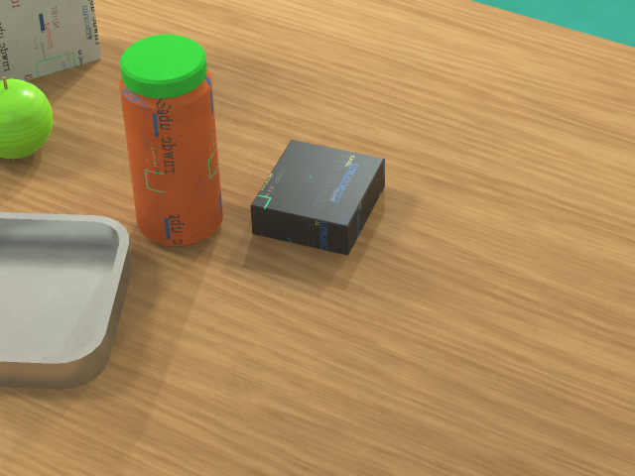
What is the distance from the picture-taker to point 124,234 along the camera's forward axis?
1165 mm

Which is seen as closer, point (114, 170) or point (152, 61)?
point (152, 61)

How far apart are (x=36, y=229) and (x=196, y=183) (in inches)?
4.97

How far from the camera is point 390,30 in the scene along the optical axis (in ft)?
4.560

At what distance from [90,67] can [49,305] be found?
28.7 cm

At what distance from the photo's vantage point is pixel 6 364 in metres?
1.074

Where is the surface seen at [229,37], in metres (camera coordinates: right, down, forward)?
(-0.073, -0.168, 1.389)

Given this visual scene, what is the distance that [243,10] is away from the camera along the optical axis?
141.9 cm

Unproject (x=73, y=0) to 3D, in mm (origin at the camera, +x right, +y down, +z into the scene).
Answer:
(-194, -189, 1323)

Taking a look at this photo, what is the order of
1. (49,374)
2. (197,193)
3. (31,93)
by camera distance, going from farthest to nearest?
(31,93)
(197,193)
(49,374)

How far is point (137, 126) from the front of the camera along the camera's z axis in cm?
111.9

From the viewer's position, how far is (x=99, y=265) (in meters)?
1.172

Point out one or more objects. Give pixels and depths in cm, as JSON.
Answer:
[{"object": "box", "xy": [318, 196], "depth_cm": 118.4}]

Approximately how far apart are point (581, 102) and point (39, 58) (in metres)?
0.435

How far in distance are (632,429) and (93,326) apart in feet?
1.193

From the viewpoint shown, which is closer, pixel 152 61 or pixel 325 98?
pixel 152 61

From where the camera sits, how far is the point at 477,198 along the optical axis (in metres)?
1.221

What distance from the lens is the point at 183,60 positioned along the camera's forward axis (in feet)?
3.635
